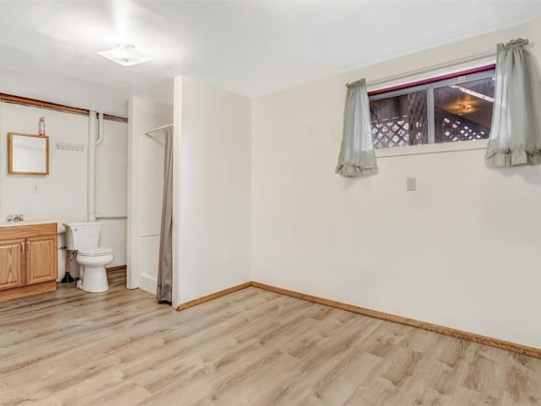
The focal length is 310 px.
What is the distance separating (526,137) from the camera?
2.09 meters

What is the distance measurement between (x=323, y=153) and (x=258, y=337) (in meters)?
1.86

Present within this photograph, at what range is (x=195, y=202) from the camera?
3200 millimetres

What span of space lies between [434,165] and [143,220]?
316 cm

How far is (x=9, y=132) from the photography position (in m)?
3.57

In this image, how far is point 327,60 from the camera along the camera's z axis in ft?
9.09

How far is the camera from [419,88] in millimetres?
2683

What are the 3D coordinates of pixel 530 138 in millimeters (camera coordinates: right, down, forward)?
(1786, -445, 2096)

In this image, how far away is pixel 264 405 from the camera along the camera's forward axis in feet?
5.36

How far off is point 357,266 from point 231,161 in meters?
1.81

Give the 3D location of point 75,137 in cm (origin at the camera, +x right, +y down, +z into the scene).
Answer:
(-259, -87, 412)

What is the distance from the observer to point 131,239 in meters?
3.67

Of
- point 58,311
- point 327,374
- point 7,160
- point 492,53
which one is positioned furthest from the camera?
point 7,160

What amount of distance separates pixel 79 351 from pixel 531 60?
148 inches

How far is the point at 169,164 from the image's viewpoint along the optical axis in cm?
326

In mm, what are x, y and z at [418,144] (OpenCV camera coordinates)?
(1281, -509, 2640)

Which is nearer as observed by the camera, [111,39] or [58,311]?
[111,39]

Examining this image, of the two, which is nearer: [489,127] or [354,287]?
[489,127]

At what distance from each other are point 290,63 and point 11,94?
127 inches

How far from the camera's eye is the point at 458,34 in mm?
2328

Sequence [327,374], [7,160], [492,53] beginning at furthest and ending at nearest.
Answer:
[7,160], [492,53], [327,374]

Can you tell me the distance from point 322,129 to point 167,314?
7.77ft
